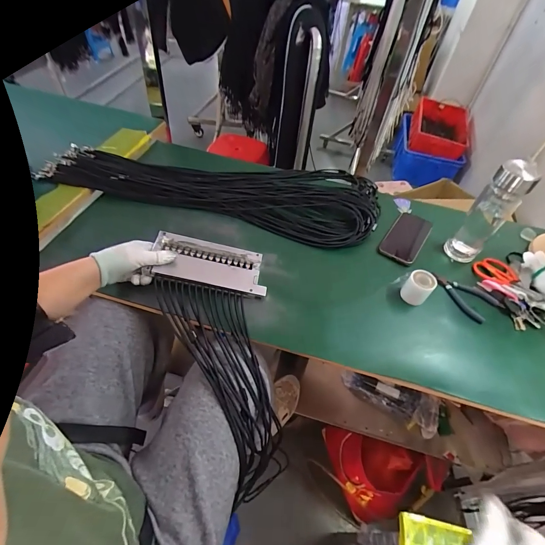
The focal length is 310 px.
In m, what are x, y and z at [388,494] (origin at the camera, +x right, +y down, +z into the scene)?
(0.294, 0.562, 0.791)

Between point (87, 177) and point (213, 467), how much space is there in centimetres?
62.1

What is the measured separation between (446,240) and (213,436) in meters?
0.614

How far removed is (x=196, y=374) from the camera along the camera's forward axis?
0.496 metres

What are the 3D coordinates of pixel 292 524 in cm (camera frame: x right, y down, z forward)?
(6.5, 79.7, 98.8)

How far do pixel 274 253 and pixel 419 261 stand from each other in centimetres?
33.4

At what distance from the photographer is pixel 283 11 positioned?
991mm

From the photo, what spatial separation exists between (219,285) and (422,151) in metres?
1.885

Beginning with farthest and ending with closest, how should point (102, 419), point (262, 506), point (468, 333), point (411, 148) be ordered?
point (411, 148), point (262, 506), point (468, 333), point (102, 419)

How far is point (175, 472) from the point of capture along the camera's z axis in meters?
0.434

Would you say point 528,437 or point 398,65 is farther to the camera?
point 398,65

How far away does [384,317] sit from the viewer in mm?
570

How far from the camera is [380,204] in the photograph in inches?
30.29

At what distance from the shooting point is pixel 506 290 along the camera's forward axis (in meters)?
0.607

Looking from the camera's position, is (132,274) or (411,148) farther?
(411,148)

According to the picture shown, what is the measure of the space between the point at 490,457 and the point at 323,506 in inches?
20.43

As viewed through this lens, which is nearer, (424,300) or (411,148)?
(424,300)

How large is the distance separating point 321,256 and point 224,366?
29.6 centimetres

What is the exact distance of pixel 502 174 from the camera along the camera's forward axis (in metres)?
0.549

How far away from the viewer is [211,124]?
76.00 inches

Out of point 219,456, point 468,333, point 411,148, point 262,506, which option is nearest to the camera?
point 219,456

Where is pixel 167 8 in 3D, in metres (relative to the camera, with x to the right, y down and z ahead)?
(-0.303, -0.761, 0.903)

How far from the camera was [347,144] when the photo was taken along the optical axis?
2.155 m
